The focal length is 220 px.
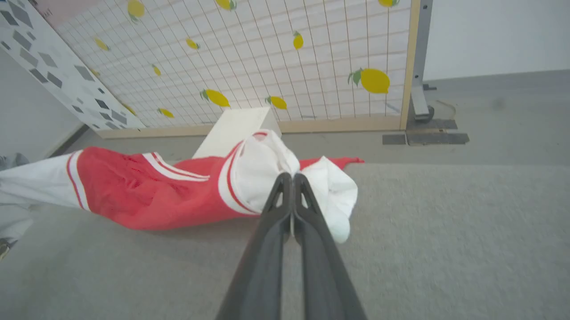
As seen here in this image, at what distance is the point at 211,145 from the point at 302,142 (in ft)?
1.131

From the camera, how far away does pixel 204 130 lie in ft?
3.499

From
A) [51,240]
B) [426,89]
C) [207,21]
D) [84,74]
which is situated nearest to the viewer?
[51,240]

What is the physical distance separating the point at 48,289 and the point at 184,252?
8.65 inches

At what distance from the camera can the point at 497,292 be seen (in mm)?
160

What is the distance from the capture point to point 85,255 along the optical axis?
0.302 meters

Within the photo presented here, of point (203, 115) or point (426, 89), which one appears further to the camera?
point (203, 115)

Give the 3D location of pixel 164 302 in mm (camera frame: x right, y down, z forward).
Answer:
(-127, 151, 224)

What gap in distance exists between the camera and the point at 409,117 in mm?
741

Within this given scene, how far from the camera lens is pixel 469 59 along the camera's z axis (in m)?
0.688

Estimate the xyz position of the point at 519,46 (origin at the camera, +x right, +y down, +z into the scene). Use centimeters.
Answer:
(69.8, -33.6, 61.9)

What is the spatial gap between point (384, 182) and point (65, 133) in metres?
2.210

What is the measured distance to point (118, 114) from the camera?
3.808 ft

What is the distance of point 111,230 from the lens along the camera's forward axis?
0.323m

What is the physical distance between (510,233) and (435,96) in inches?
30.57

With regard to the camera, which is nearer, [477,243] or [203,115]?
[477,243]

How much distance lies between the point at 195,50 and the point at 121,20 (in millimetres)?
270

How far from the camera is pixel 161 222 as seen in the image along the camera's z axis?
233 millimetres

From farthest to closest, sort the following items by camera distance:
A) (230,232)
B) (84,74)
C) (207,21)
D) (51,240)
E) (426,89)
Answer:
1. (84,74)
2. (426,89)
3. (207,21)
4. (51,240)
5. (230,232)

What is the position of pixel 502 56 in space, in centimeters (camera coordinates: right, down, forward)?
(67.4, -31.8, 65.4)

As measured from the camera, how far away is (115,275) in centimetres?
26.4

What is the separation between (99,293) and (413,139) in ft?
2.677

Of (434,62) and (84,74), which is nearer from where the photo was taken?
(434,62)
